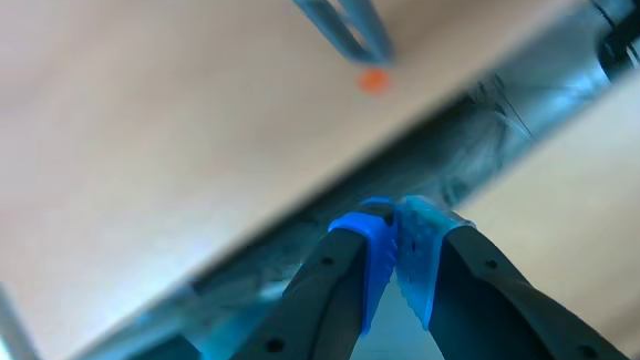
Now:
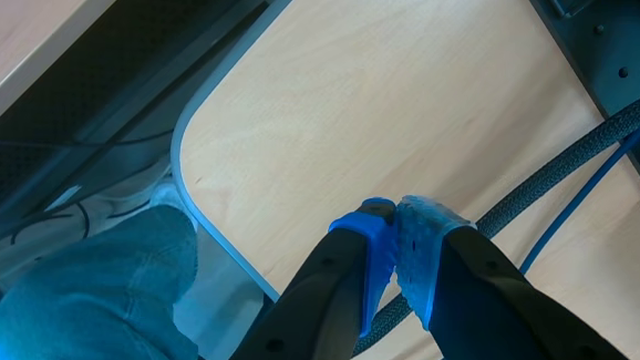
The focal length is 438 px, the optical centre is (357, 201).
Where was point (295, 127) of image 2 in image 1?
[531, 244]
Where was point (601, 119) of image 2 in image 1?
out of view
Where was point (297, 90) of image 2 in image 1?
[537, 217]
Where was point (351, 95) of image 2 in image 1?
[579, 226]
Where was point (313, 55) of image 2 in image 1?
[554, 195]
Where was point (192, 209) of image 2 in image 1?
hidden
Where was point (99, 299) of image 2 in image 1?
hidden
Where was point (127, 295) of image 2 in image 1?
hidden
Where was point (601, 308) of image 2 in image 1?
out of view
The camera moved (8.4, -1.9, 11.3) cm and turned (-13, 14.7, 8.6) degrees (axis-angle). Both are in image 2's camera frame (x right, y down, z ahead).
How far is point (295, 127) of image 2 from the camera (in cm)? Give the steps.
Same point in image 1: (531, 244)
Lens distortion: small
With the camera's turn undone = (531, 244) rotated by (13, -14.7, -8.6) degrees = (408, 127)
Parallax in x = 408 − 295 = 113 px
Pixels from centre = 408 − 357 = 51 px
Depth = (focal length × move right − pixels from centre × move ahead) / parallax = (438 × 8.4 − 51 × 11.3) / 113 = (3679.2 − 576.3) / 113 = 3102.9 / 113 = 27.5 cm
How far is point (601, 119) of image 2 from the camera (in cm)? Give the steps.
Same point in image 1: out of view, so can't triangulate
Depth by eye ≈ 27.0 cm
